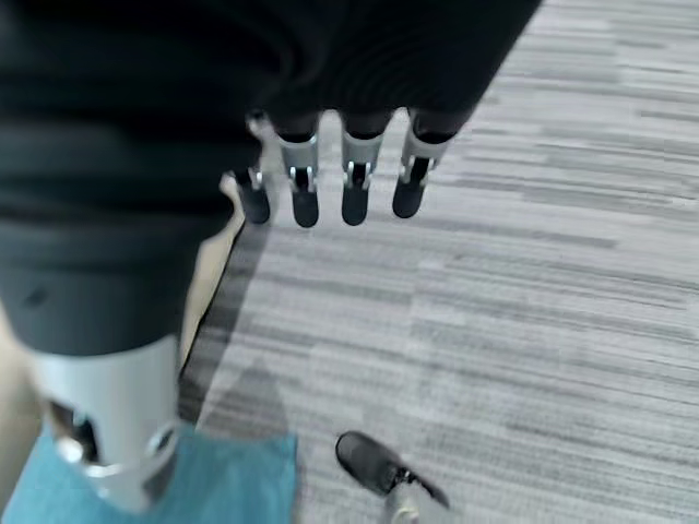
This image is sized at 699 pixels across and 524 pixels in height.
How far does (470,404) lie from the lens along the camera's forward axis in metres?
0.558

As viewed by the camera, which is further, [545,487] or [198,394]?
[198,394]

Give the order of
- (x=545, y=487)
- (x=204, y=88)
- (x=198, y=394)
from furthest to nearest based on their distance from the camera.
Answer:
(x=198, y=394) → (x=545, y=487) → (x=204, y=88)

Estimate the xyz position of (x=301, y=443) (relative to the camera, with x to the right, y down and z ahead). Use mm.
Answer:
(-50, 269, 562)

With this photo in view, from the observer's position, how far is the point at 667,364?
1.796 ft

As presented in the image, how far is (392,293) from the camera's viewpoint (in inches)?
25.54

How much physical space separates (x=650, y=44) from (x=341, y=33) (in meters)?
1.269

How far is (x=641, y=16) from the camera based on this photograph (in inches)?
35.84

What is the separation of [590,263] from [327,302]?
48.8cm

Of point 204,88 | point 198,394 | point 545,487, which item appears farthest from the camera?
point 198,394

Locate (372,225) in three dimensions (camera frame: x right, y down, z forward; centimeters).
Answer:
(8.3, -11.1, 71.7)

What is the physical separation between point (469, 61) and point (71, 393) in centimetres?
10.1

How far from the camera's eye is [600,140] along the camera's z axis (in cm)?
75.2

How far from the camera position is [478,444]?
534 millimetres

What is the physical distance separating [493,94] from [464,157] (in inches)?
8.65

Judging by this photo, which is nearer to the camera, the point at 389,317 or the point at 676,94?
the point at 389,317

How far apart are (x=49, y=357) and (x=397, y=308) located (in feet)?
1.965

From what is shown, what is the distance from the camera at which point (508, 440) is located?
53.1 centimetres

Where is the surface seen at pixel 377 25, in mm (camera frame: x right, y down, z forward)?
(8, -45, 62)

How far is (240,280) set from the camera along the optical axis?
0.697 meters

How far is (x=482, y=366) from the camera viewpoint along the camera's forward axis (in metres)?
0.579

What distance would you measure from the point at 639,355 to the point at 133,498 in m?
0.726
